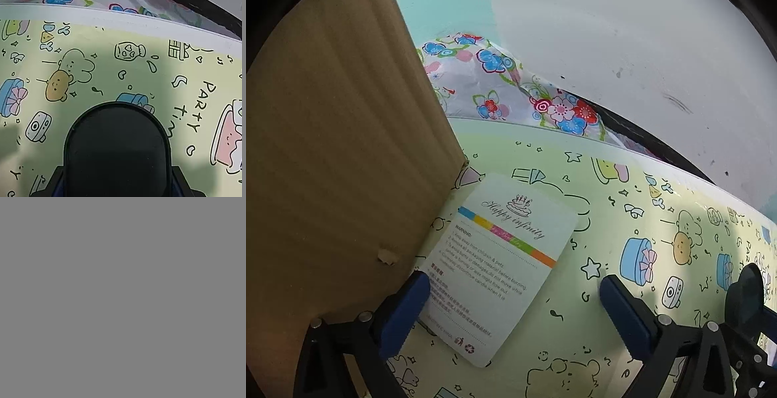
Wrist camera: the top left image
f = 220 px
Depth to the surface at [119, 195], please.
Depth: 10 cm.

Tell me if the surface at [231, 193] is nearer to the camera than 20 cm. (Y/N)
Y

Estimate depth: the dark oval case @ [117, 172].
Approximately 11 cm.

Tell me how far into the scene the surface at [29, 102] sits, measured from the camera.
I'd say 16 cm.

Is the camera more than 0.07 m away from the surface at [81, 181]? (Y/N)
Y

